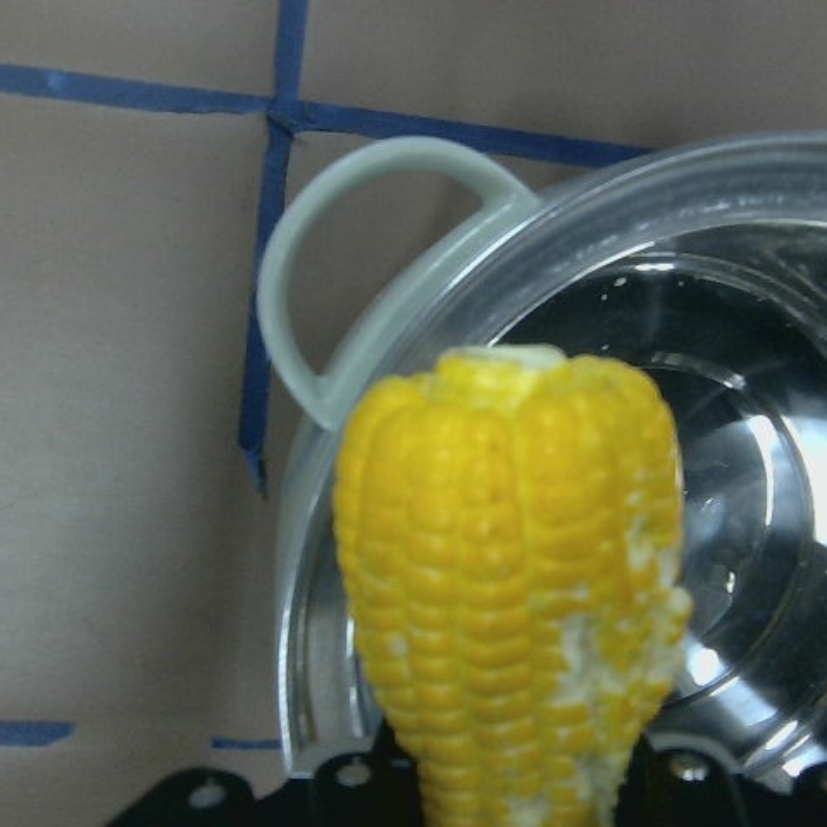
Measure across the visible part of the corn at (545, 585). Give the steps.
Physical size ≈ 4.9 cm
Opposite edges: (349, 602), (676, 574)
Size in pixels = √((676 − 349)² + (602 − 574)²) = 328 px
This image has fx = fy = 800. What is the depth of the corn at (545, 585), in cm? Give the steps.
Depth = focal length × physical size / size in pixels = 800 × 4.9 / 328 = 12.0 cm
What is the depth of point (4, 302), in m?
0.286
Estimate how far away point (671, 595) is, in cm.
12.1
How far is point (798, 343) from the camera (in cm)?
27.2
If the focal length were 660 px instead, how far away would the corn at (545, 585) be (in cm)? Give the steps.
Depth = focal length × physical size / size in pixels = 660 × 4.9 / 328 = 9.9 cm
